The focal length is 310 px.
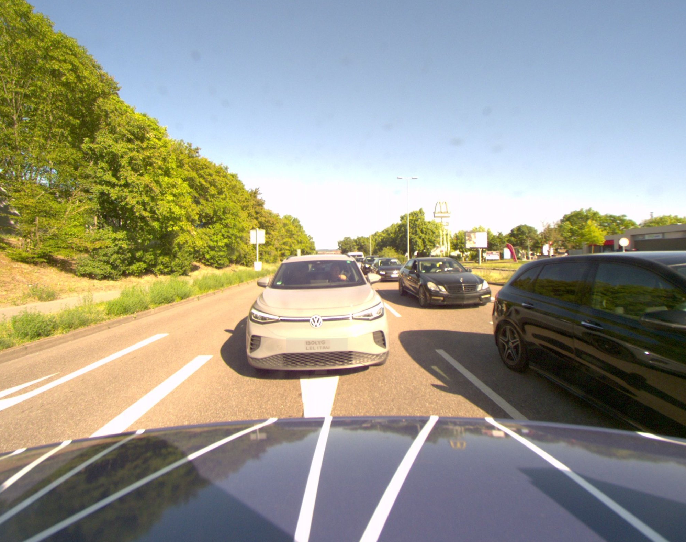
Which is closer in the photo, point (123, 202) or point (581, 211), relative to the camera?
point (123, 202)

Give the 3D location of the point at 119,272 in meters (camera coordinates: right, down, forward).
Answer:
(-11.06, 0.07, 14.86)

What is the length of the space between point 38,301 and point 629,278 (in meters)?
14.5

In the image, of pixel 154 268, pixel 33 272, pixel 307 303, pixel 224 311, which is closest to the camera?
pixel 307 303

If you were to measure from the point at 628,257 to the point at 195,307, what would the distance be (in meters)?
49.2

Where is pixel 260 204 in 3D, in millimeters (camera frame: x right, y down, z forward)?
(-12663, -10044, 46589)

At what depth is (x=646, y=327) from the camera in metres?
2.89

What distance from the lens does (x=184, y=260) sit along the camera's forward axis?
2030cm

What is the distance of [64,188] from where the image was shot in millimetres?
15786

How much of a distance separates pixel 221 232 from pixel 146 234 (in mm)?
11971

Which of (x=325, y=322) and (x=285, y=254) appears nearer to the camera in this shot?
(x=325, y=322)

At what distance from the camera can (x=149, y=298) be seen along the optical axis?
385 inches

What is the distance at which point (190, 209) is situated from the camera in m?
19.9

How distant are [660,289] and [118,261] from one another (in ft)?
58.9

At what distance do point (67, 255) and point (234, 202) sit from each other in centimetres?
1890

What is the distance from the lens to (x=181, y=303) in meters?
11.3

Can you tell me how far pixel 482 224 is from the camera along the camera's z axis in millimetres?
70114

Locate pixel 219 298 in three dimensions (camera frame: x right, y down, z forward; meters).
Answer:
(-5.64, 1.24, 13.90)

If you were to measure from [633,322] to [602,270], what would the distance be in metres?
0.56

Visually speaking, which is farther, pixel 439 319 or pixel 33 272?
pixel 33 272

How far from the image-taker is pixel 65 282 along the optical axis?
1265cm

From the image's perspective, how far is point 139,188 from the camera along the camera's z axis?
45.3 ft

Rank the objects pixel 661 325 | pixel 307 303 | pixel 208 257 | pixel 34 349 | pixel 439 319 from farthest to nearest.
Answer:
1. pixel 208 257
2. pixel 439 319
3. pixel 34 349
4. pixel 307 303
5. pixel 661 325
